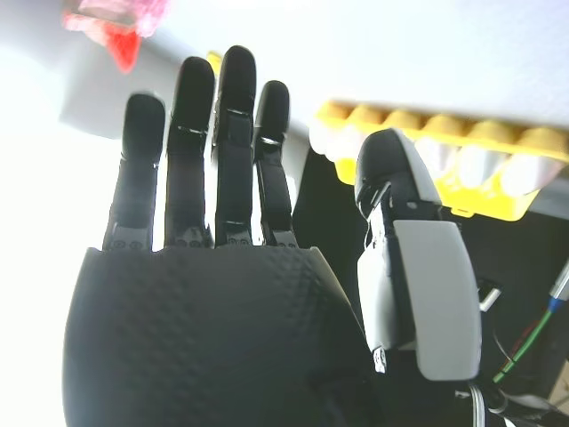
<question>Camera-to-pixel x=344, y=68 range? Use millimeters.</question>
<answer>269</answer>
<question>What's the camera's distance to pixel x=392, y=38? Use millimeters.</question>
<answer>203</answer>
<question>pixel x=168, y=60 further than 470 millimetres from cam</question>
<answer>no</answer>
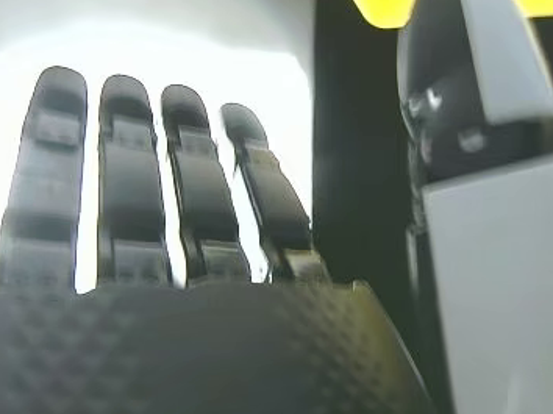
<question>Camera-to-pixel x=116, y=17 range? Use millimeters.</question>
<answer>424</answer>
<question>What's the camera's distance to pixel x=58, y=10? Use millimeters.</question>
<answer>394</answer>
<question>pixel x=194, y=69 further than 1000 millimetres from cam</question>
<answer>no</answer>
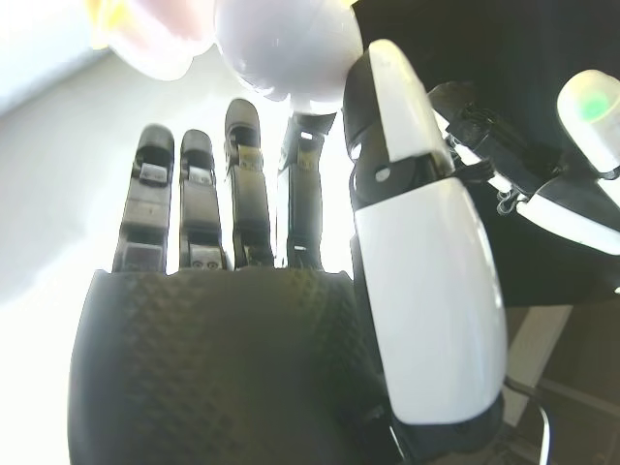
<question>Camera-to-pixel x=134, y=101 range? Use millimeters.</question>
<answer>306</answer>
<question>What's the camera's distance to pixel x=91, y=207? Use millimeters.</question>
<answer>300</answer>
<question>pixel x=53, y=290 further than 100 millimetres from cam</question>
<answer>yes</answer>
